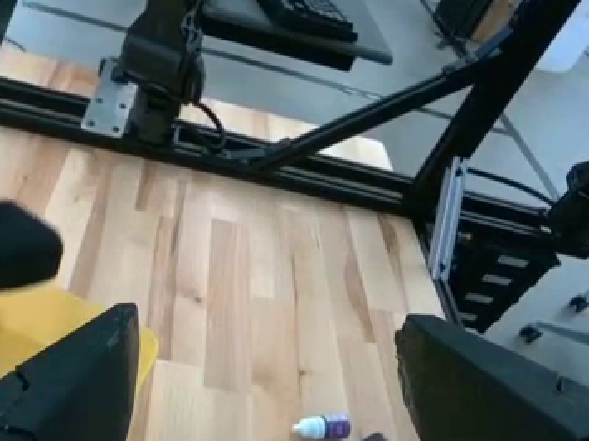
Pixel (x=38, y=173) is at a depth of 56.0cm.
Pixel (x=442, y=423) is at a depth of 9.2cm.
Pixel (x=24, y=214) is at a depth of 24.8cm.
